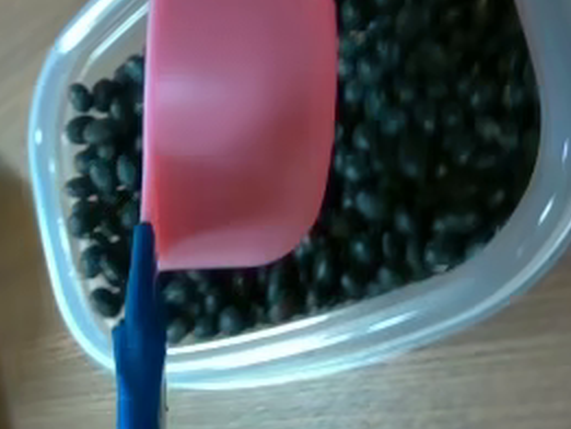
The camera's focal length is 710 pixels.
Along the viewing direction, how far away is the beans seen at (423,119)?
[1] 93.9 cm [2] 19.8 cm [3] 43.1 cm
2
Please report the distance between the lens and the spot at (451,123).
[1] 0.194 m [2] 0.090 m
1
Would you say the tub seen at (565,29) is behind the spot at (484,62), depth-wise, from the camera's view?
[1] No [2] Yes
1
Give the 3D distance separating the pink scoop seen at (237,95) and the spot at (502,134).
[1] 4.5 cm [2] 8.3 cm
2
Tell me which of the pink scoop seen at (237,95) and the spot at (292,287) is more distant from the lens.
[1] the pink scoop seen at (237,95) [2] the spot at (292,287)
2
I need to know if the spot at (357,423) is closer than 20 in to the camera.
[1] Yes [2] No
1
